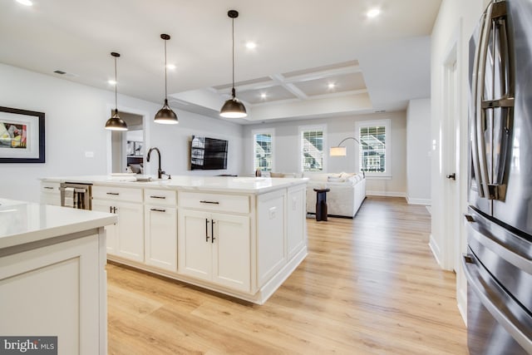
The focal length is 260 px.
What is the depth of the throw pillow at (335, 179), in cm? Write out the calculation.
Edges: (327, 179), (346, 179)
Actual span ~ 36.9 cm
Span in pixels = 346 - 327 = 19 px
Depth = focal length * actual span / span in pixels = 260 * 36.9 / 19 = 504.9 cm
